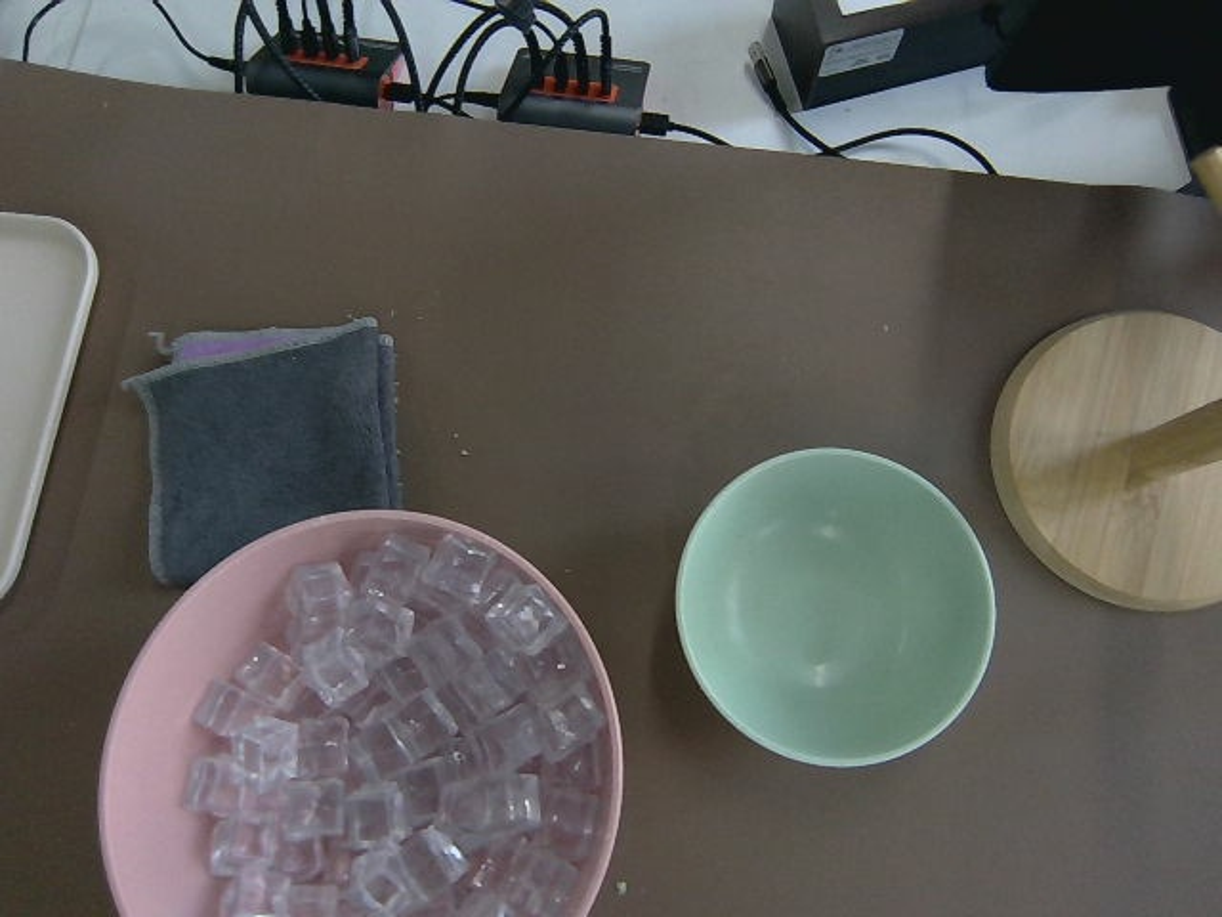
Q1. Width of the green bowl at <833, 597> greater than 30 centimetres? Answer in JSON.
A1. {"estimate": false}

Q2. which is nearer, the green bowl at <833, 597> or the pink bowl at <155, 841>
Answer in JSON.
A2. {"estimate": "pink bowl"}

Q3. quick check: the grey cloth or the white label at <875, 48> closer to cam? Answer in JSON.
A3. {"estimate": "grey cloth"}

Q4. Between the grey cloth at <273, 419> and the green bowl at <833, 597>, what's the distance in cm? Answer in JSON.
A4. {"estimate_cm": 29.3}

